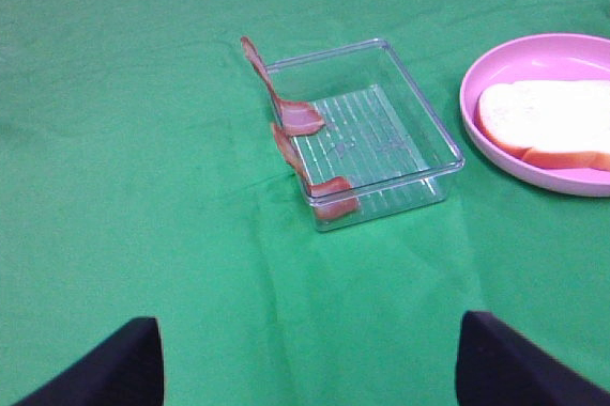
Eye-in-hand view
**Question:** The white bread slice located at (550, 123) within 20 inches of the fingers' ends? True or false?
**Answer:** True.

